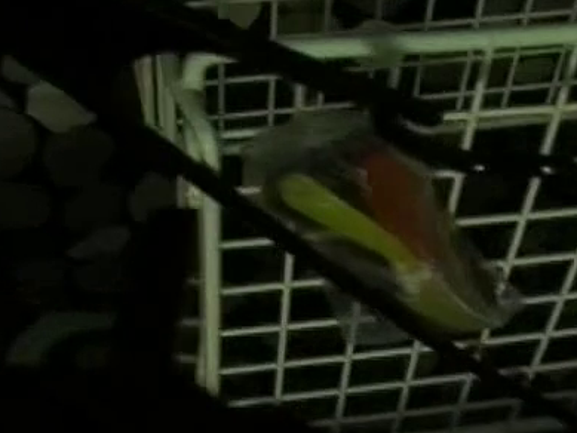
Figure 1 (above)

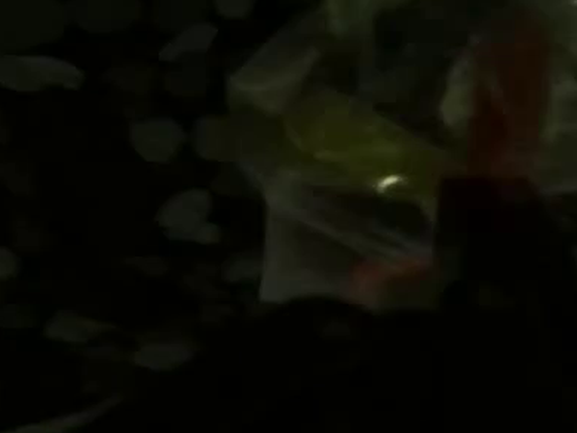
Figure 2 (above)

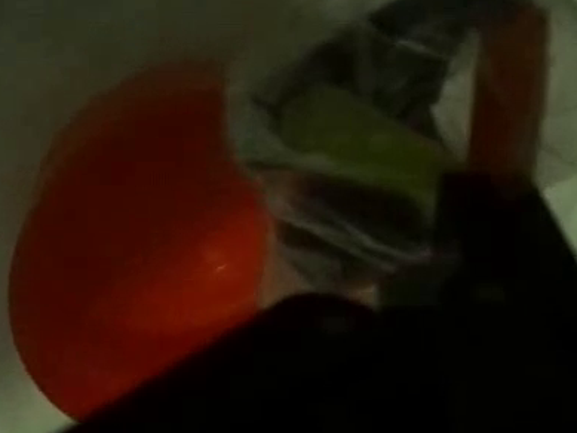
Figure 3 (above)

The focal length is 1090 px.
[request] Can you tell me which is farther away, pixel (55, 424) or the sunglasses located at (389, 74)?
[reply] Between pixel (55, 424) and the sunglasses located at (389, 74), the object deeper in the scene is pixel (55, 424).
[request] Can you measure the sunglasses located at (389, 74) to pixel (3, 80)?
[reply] A string stretched from the sunglasses located at (389, 74) to pixel (3, 80) would measure 0.191 metres.
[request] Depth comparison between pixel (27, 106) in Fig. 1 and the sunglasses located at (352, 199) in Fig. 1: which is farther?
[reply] Of the two, pixel (27, 106) in Fig. 1 and the sunglasses located at (352, 199) in Fig. 1, the farther is pixel (27, 106) in Fig. 1.
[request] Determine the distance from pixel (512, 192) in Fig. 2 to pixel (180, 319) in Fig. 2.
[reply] The distance from pixel (512, 192) in Fig. 2 to pixel (180, 319) in Fig. 2 is 1.063 metres.
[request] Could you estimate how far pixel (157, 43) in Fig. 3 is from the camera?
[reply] Measured from the camera, pixel (157, 43) in Fig. 3 is 0.329 metres away.
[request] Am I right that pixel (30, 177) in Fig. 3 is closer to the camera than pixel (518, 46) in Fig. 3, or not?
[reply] No
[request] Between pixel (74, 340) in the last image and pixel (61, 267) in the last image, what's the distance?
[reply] Measured point to point, pixel (74, 340) in the last image and pixel (61, 267) in the last image are 0.021 metres apart.
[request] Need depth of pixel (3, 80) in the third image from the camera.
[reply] The scene depth at pixel (3, 80) in the third image is 0.323 metres.
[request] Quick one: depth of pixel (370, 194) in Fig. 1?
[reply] The distance between the camera and pixel (370, 194) in Fig. 1 comes out to 0.310 metres.
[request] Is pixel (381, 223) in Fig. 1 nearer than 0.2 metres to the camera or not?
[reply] No
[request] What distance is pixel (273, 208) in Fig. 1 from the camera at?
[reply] From the look of it, pixel (273, 208) in Fig. 1 is 0.327 metres from the camera.
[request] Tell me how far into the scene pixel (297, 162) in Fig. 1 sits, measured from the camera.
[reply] The depth of pixel (297, 162) in Fig. 1 is 0.313 metres.
